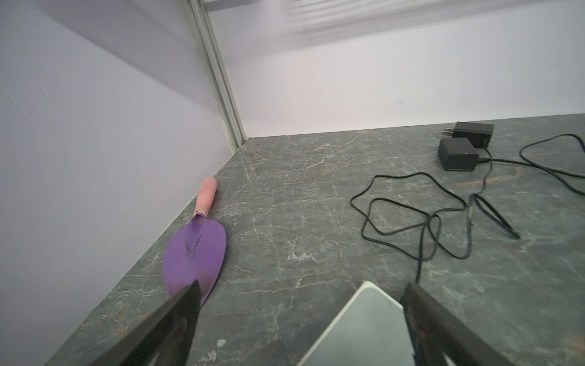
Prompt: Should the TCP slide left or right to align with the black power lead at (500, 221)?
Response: right

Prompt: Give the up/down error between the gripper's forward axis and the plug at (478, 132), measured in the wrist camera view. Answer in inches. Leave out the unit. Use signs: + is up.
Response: 0.3

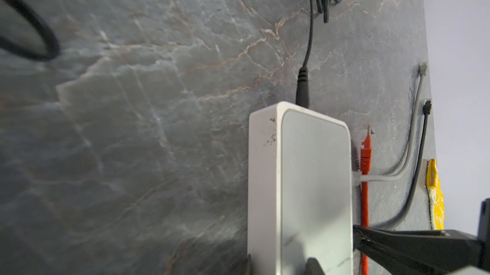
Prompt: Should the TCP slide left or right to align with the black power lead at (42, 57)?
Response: left

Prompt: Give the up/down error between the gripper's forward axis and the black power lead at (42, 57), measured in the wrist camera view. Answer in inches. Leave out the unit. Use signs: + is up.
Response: 3.4

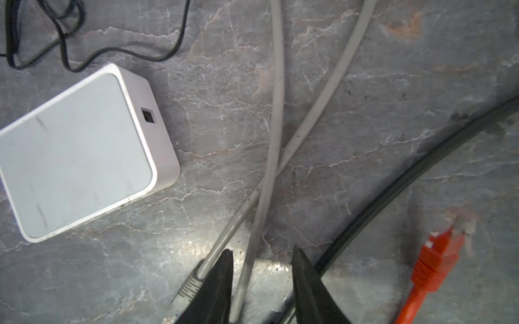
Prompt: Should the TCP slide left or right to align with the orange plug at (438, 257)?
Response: right

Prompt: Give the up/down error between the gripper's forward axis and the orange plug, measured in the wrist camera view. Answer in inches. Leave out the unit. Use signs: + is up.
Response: 0.4

